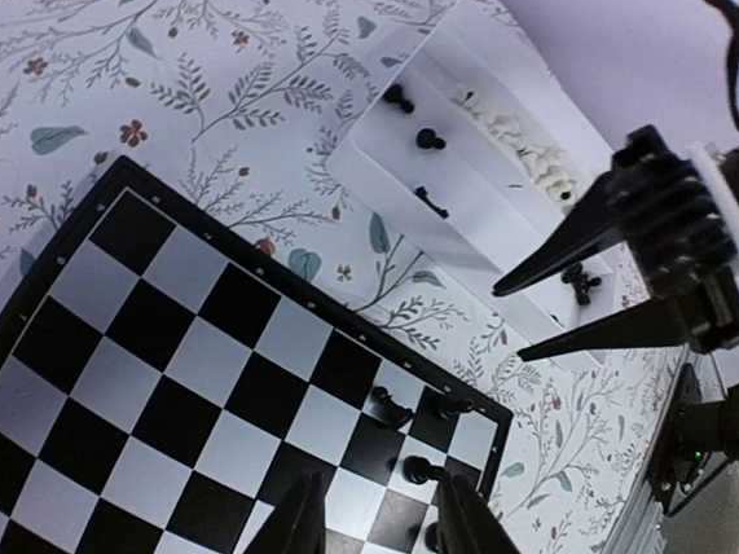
measured depth of pixel column 267, row 220 = 242 millimeters
estimated depth of pixel column 678, row 552 = 389 millimeters
camera range to pixel column 84, row 273 = 170 millimeters
depth at pixel column 249, row 184 = 241 millimeters
estimated 3D distance, pixel column 84, row 273 to pixel column 678, row 552 = 663 millimeters
